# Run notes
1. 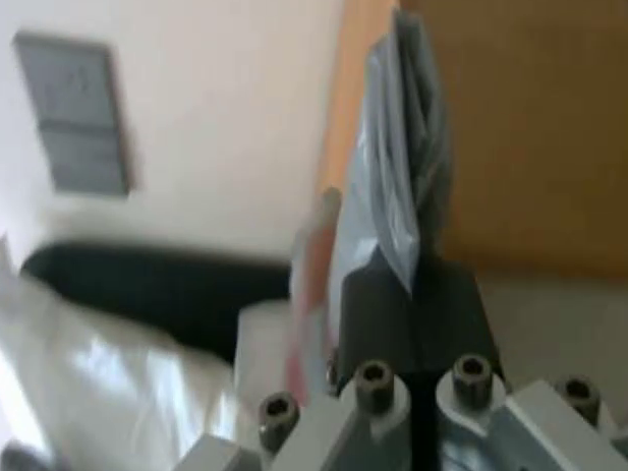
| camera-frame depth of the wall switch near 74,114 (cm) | 59.1 |
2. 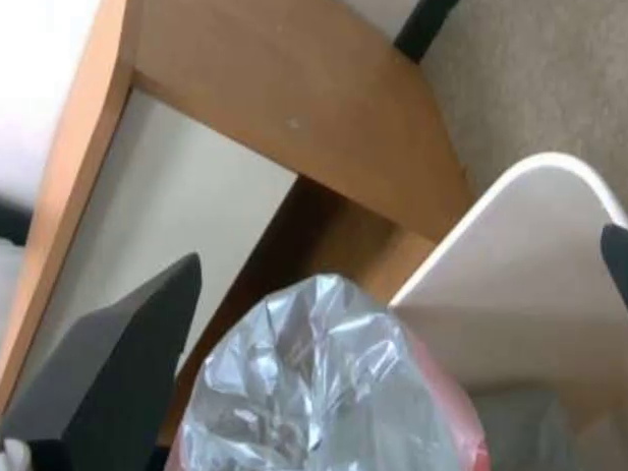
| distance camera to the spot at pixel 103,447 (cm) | 9.0 |
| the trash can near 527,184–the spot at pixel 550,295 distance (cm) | 9.7 |
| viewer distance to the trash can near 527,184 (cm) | 25.7 |
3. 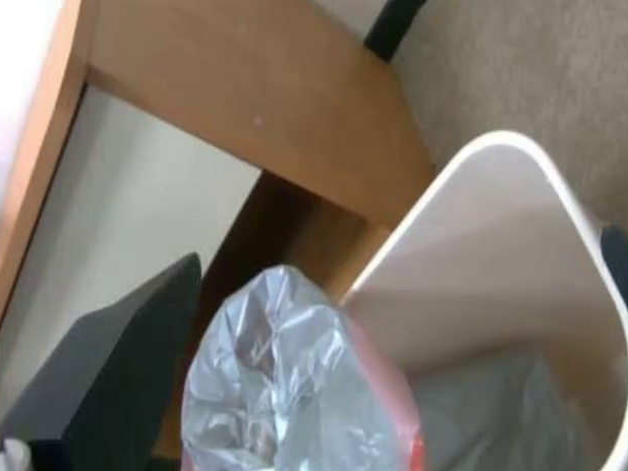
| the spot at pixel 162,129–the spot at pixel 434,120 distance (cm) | 42.3 |
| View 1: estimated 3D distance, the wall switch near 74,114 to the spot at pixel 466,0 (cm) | 48.0 |
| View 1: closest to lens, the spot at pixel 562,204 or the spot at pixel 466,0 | spot at pixel 562,204 |
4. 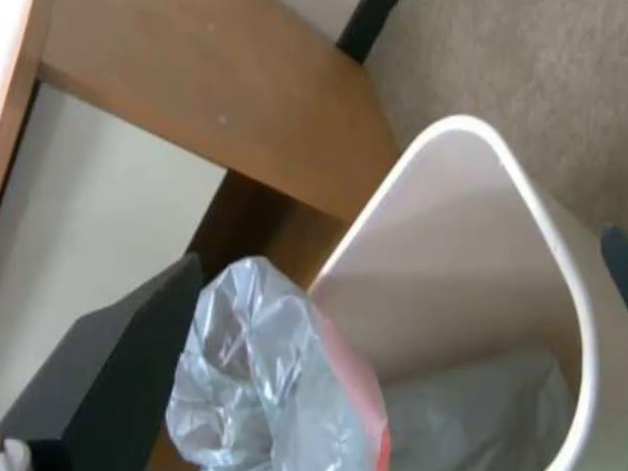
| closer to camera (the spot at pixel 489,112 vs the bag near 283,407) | bag near 283,407 |
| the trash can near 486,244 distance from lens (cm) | 31.5 |
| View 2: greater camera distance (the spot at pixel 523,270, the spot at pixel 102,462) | spot at pixel 523,270 |
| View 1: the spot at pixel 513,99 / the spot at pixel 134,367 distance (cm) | 57.4 |
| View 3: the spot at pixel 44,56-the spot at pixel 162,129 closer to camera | spot at pixel 162,129 |
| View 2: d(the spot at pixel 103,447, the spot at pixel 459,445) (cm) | 19.5 |
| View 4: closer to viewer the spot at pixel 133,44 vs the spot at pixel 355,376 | spot at pixel 355,376 |
